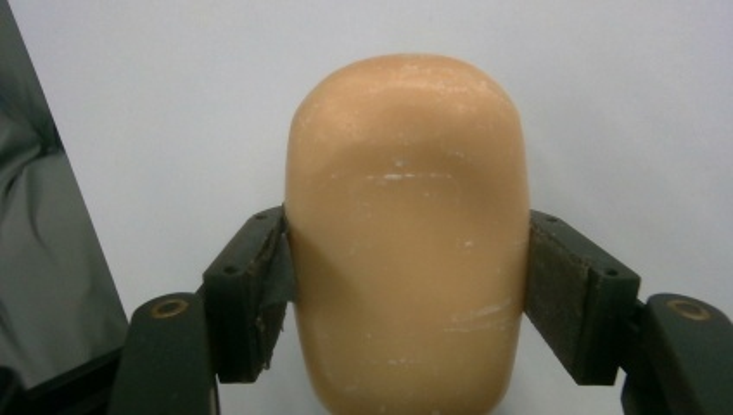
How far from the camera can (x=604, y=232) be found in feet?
0.506

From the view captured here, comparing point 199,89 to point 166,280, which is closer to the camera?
point 166,280

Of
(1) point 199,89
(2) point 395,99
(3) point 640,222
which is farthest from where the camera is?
(1) point 199,89

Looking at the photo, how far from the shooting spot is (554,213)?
0.517 ft

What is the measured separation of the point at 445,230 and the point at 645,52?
0.552 ft

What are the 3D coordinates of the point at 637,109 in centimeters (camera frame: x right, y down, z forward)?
(12.2, -4.4, 16.7)

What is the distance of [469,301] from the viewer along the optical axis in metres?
0.080

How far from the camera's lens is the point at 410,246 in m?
0.078

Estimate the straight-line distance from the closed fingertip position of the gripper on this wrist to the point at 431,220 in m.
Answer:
0.036

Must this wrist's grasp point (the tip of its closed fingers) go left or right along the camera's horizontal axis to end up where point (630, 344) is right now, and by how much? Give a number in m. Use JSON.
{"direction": "right", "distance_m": 0.039}

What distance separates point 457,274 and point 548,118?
122mm

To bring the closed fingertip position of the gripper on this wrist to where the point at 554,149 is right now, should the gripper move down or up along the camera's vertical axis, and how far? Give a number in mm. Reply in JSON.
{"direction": "up", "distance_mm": 32}

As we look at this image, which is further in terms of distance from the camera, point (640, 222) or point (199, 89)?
point (199, 89)

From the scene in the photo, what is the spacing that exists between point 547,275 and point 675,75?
15.5 cm

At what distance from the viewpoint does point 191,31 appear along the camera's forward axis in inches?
7.60

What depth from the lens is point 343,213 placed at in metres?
0.078

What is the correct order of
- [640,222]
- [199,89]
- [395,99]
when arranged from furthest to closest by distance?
1. [199,89]
2. [640,222]
3. [395,99]

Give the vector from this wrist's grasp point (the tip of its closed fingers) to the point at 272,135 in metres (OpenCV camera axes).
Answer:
(-0.052, -0.040, 0.062)

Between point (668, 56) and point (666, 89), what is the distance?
1.7 cm

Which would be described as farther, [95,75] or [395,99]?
[95,75]

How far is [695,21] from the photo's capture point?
17.7 cm

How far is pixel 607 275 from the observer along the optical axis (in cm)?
6.6

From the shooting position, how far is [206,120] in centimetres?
17.9

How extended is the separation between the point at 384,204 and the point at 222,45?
0.159 metres

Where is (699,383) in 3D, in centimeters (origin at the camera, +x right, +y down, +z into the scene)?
(4.3, 2.3, 4.9)

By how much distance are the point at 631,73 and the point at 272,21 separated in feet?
0.574

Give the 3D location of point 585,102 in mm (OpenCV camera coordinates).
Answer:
(100, -47, 170)
